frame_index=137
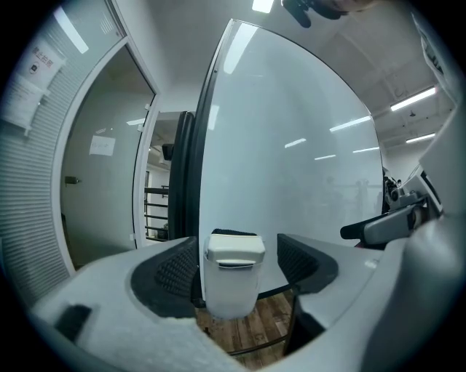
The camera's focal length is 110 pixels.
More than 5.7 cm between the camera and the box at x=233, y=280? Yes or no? Yes.
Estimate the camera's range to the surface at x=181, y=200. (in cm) 12.9 cm.
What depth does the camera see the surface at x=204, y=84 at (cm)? 14.5 cm.
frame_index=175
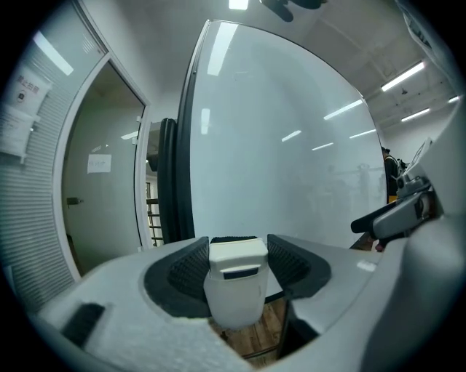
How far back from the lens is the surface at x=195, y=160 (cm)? 13.7 cm.
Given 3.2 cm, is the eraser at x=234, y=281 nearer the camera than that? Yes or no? No.
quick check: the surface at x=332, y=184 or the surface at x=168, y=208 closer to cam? The surface at x=168, y=208.
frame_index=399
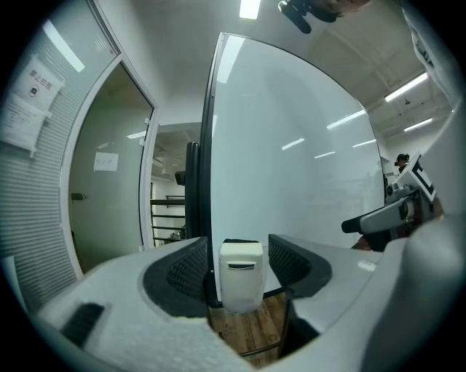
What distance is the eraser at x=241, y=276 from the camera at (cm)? 11.2 cm.
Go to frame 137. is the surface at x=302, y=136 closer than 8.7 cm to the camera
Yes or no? No.
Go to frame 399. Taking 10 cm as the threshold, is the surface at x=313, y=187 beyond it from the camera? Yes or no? Yes.
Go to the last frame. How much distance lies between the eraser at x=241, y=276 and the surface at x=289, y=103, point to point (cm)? 37.0 cm.
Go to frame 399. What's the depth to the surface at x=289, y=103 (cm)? 22.9 cm.
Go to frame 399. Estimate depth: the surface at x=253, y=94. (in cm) 20.9 cm.
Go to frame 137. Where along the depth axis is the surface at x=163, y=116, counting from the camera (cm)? 135.4 cm.
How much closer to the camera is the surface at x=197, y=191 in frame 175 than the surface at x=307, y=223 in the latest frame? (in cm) 7.8 cm.
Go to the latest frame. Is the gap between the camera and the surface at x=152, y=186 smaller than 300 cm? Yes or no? No.
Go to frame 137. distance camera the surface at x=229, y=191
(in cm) 15.3 cm.
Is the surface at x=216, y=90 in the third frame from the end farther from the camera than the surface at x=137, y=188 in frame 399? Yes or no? No.
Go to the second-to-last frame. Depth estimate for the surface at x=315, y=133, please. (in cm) 18.8 cm.
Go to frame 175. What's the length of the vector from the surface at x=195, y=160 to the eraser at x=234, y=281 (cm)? 13.7 cm.
